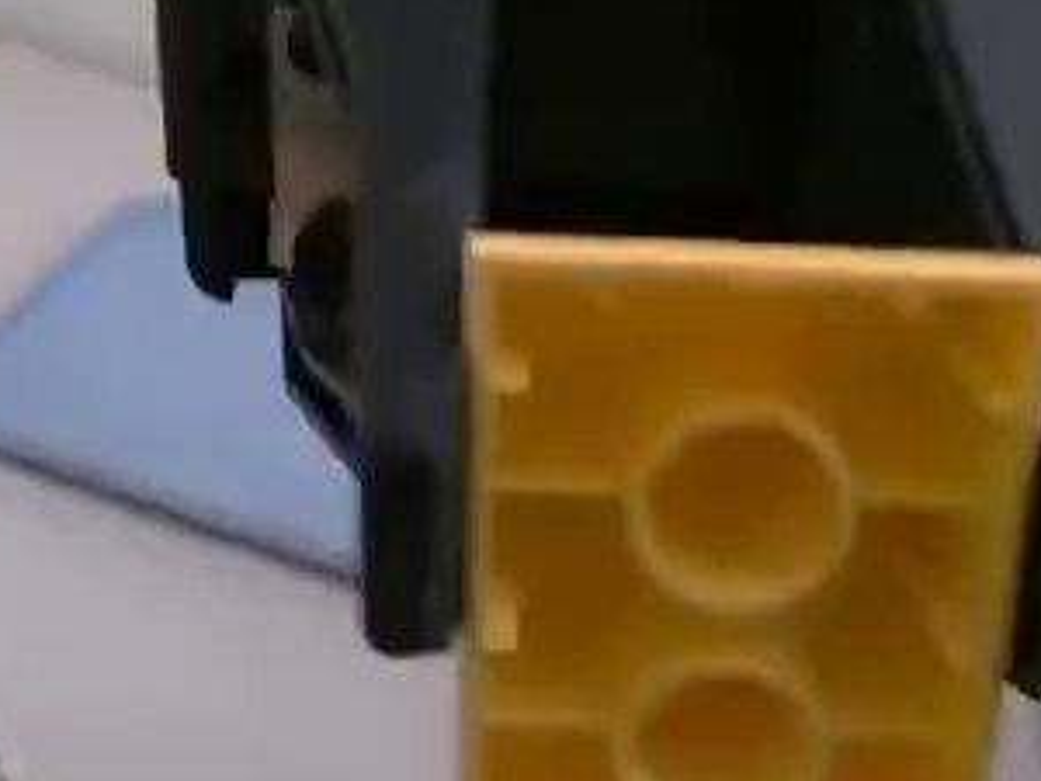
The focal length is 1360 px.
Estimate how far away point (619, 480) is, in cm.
6.7
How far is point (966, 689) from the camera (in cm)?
7.1
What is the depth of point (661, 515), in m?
0.067
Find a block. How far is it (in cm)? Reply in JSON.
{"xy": [744, 619], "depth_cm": 6.9}
